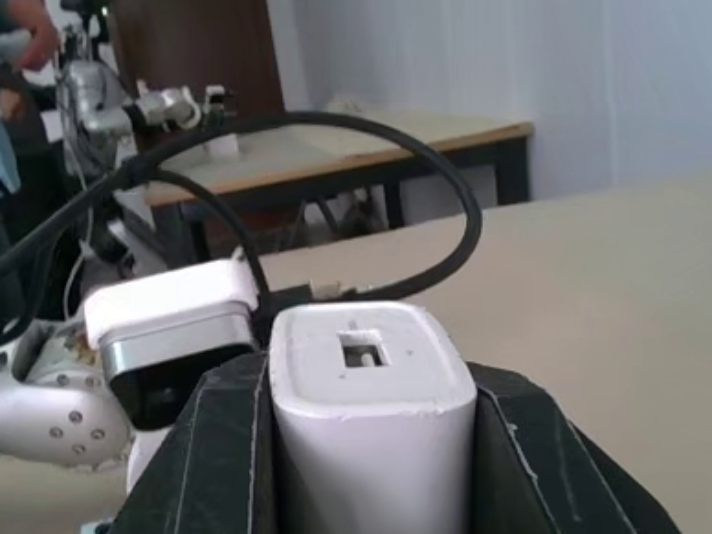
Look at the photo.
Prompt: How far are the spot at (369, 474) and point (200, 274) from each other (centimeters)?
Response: 14.3

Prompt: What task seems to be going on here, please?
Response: Gripping a white object

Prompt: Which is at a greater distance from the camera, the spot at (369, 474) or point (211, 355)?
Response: point (211, 355)

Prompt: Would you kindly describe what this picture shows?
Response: A rounded white object with a square hole in its top sits between dark gripper jaws, with a looping black cable, a light tabletop, and another table and robotic arm in the background.

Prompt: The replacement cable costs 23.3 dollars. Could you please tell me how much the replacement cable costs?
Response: 23.3 dollars

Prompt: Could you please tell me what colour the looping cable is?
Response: Black

